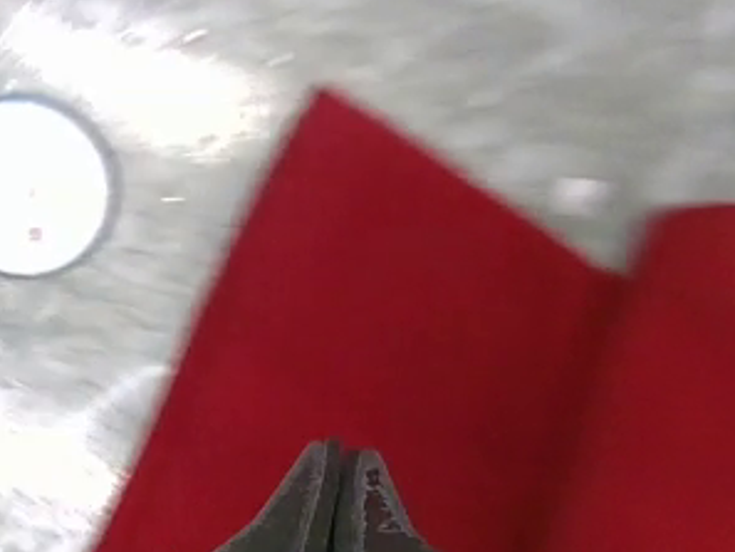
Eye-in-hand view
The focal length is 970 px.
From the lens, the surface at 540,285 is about 25 centimetres away.
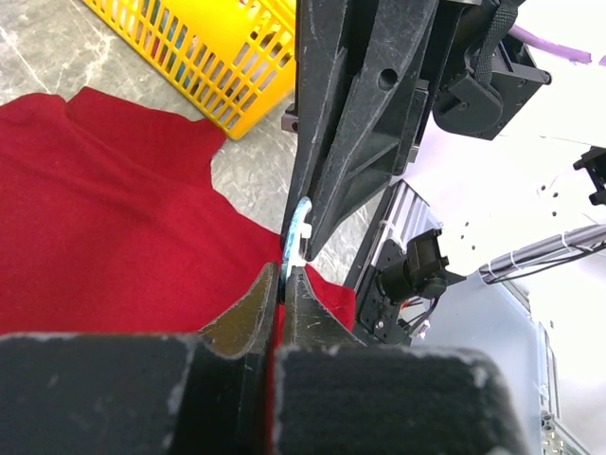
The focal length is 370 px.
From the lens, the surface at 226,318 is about 9 centimetres away.
